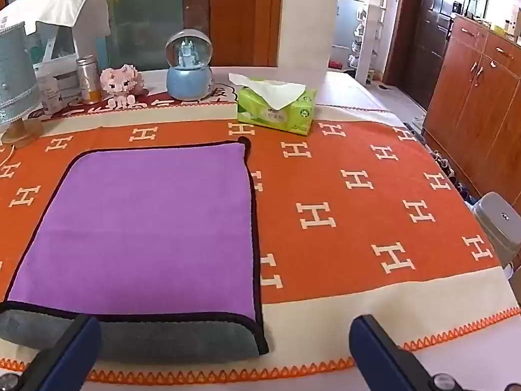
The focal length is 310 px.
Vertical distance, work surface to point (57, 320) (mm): 21
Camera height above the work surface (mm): 277
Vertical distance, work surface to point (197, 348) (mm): 21
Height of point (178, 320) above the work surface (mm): 23
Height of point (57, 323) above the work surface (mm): 22
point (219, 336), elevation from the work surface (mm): 26
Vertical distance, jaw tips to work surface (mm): 156
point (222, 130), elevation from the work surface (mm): 0
